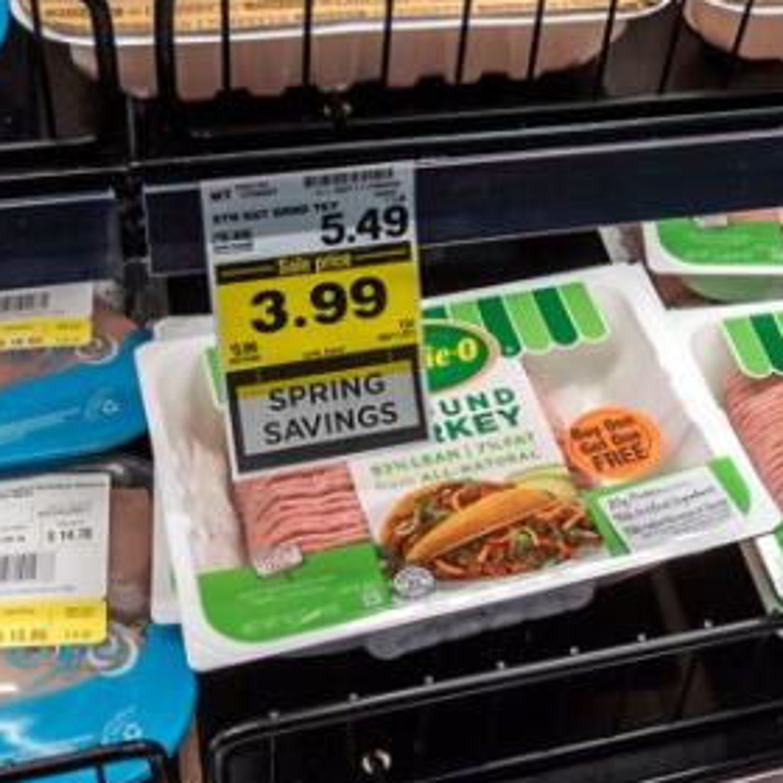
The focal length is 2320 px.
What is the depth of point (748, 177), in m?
0.768
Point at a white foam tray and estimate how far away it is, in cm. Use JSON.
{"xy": [359, 43], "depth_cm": 74.3}
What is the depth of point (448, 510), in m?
0.876
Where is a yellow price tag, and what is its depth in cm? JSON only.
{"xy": [317, 306], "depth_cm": 73.3}
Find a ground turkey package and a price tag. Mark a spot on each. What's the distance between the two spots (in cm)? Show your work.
Ground turkey package: at (465, 496), depth ≈ 88.4 cm
Price tag: at (317, 314), depth ≈ 73.4 cm
Difference in the image plane ≈ 8.3 cm
Depth difference = 88.4 − 73.4 = 15.0 cm
Distance = √(difference in the image plane² + depth difference²) = √(8.3² + 15.0²) = 17.1 cm
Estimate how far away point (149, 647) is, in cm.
84.7
